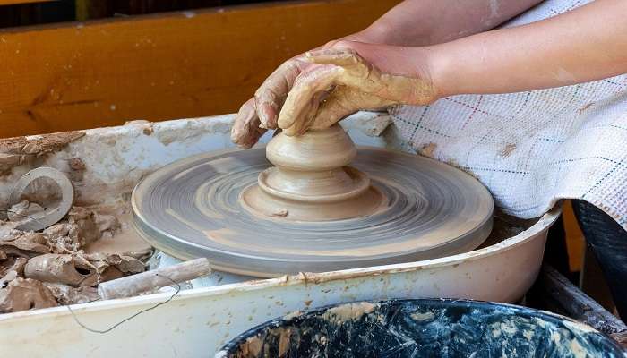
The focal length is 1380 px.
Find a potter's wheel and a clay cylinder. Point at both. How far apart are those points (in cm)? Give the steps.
Potter's wheel: at (309, 246), depth ≈ 122.7 cm
Clay cylinder: at (154, 279), depth ≈ 112.8 cm
Difference in the image plane ≈ 12.9 cm
Depth difference = 122.7 − 112.8 = 9.9 cm
Distance = √(difference in the image plane² + depth difference²) = √(12.9² + 9.9²) = 16.3 cm
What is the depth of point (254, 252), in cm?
120.6
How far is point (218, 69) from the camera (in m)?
1.832
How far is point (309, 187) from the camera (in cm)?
130.4
